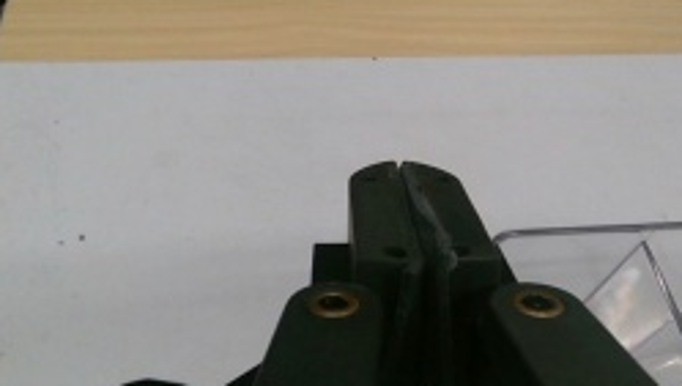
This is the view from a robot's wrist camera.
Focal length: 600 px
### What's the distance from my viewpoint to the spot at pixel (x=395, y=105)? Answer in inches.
About 12 in.

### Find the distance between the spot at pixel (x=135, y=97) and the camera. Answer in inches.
About 11 in.

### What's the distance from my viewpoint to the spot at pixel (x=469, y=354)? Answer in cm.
About 8 cm.

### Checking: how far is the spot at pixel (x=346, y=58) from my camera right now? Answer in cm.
About 32 cm.

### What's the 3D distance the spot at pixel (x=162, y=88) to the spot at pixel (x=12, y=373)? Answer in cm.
About 15 cm.

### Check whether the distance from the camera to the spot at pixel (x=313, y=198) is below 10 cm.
No.

